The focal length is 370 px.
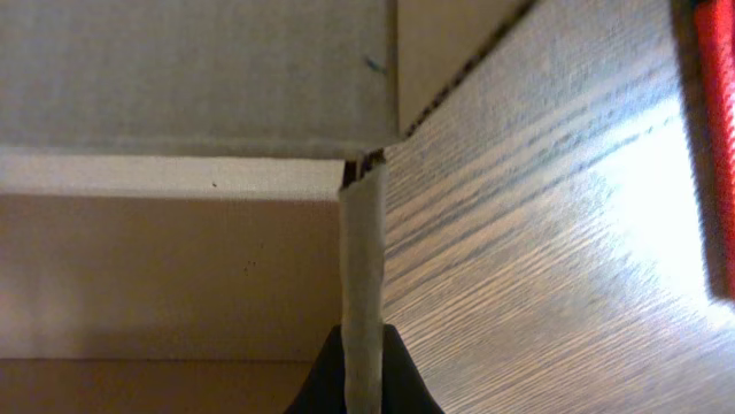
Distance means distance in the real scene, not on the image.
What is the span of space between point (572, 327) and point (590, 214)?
53 millimetres

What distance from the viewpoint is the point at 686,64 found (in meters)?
0.14

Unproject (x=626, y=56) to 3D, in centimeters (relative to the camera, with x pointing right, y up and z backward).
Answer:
(9.5, 5.5, -13.6)

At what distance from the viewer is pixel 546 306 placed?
6.52 inches

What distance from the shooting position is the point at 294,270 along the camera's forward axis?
0.17 m

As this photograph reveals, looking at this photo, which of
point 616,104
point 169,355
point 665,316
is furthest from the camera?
point 169,355

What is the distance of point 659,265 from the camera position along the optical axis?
6.17 inches

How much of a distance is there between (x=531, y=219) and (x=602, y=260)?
3.7cm

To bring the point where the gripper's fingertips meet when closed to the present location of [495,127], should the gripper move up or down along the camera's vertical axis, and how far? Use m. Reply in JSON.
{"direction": "up", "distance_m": 0.065}

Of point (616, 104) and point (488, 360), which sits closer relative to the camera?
point (616, 104)

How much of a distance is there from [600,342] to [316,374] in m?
0.16

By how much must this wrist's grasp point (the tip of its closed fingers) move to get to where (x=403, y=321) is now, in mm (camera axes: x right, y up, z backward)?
(17, -19, -77)

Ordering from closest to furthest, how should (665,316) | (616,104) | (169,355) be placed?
(616,104) < (665,316) < (169,355)

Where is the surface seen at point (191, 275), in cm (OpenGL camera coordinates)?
(-8.2, -3.1, -17.1)

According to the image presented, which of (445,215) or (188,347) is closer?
(445,215)

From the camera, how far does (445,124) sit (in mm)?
147

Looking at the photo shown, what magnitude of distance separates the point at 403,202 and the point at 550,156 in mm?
61

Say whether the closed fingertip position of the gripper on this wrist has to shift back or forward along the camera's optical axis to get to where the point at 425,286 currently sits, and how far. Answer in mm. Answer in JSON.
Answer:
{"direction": "forward", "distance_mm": 72}

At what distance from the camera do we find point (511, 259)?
0.526ft

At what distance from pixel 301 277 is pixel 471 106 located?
10.2 centimetres

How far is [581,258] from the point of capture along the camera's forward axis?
0.16m

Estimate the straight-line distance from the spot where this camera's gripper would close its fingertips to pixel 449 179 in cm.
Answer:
8.1

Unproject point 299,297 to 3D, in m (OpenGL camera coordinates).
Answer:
(-0.032, -0.041, -0.171)

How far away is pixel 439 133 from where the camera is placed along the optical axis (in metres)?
0.15

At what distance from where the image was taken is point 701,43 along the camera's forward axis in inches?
5.13

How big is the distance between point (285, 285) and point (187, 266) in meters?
0.04

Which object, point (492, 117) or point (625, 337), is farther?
point (625, 337)
